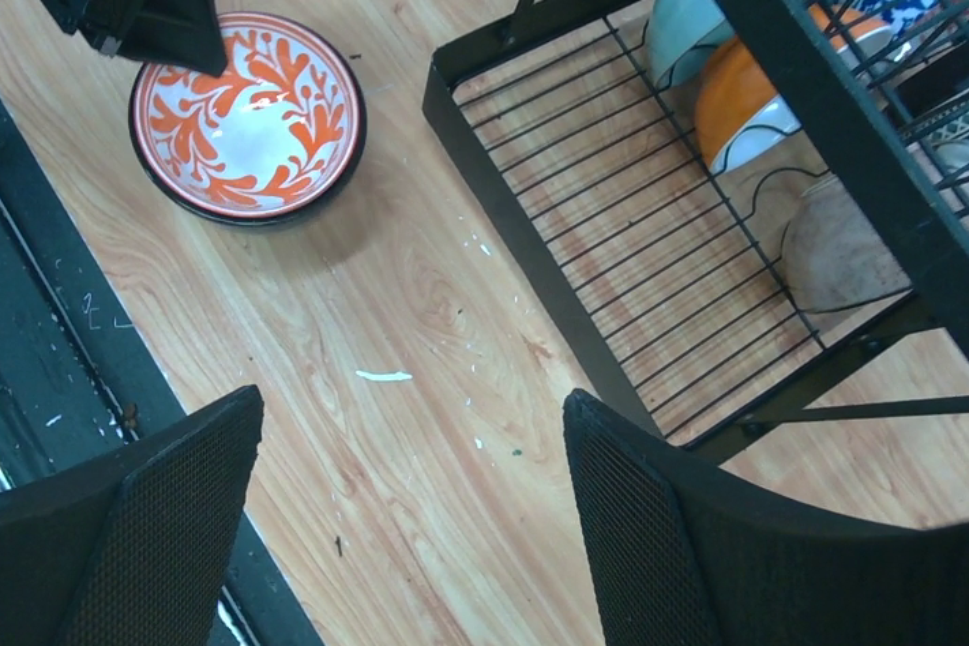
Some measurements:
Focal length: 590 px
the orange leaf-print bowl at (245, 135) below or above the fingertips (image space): Above.
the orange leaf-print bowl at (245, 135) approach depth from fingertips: 23.1 centimetres.
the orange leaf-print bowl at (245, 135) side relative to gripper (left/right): Left.
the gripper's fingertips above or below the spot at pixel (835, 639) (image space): Above.
